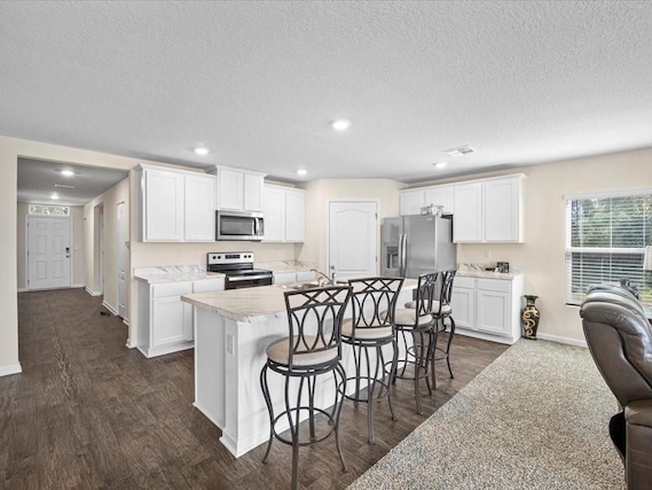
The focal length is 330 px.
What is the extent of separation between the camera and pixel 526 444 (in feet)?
7.34

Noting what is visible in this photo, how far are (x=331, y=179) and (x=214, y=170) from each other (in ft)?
6.58

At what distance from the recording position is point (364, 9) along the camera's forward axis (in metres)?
1.56

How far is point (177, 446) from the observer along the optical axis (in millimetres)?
2227

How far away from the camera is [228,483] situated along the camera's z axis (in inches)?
74.5

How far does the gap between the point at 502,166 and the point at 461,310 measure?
2197 millimetres

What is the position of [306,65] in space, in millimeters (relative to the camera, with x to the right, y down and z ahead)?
(-122, -1122, 2065)

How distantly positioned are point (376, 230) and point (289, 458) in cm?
413

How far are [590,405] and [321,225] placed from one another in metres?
4.20

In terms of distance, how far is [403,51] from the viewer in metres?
1.89

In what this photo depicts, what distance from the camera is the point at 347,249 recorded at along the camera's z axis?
19.0ft

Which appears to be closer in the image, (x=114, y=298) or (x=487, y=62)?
(x=487, y=62)

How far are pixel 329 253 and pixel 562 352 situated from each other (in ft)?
11.7

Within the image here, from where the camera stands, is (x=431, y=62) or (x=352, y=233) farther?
(x=352, y=233)

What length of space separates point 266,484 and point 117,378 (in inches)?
91.0

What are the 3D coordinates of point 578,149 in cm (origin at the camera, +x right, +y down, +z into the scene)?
(299, -113, 389)

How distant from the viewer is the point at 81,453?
2.16 meters

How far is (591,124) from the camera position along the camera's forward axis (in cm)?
305

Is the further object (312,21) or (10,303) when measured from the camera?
(10,303)

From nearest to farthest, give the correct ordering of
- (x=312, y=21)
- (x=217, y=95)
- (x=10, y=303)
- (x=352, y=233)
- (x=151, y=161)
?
1. (x=312, y=21)
2. (x=217, y=95)
3. (x=10, y=303)
4. (x=151, y=161)
5. (x=352, y=233)

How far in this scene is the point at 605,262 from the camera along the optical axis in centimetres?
420

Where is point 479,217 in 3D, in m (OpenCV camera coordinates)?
(2.31, -0.41, 4.93)

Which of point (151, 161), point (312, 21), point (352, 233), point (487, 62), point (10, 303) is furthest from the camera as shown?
point (352, 233)
